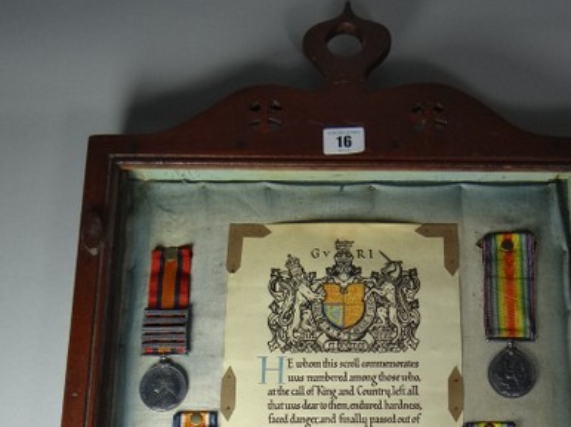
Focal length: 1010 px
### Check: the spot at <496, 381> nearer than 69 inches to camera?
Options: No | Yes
Yes

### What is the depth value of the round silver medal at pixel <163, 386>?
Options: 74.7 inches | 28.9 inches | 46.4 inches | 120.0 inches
28.9 inches

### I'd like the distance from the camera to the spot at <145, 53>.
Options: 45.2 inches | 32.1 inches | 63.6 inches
32.1 inches

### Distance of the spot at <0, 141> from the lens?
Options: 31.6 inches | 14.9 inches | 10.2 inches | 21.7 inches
31.6 inches

